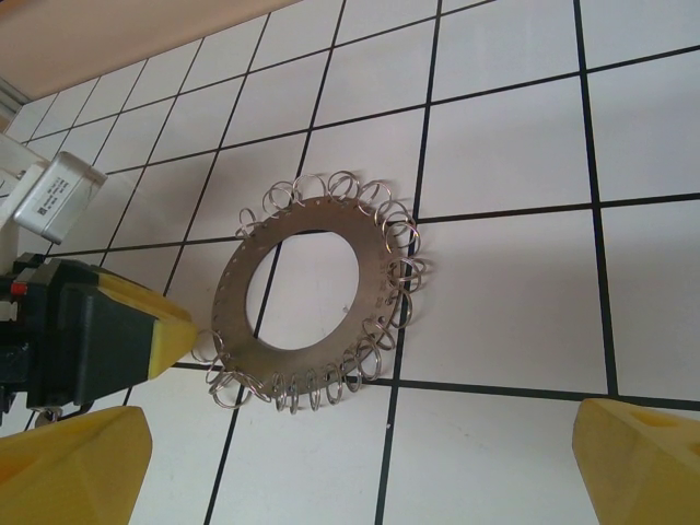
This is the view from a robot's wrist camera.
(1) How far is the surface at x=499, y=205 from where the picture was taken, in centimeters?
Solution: about 25.0 cm
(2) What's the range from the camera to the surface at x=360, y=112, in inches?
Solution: about 13.4 in
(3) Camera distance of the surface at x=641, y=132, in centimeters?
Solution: about 23.4 cm
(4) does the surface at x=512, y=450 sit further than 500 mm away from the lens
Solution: no
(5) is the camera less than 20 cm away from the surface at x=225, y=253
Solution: no
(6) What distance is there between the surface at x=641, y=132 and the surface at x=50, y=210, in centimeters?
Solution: about 30.8 cm
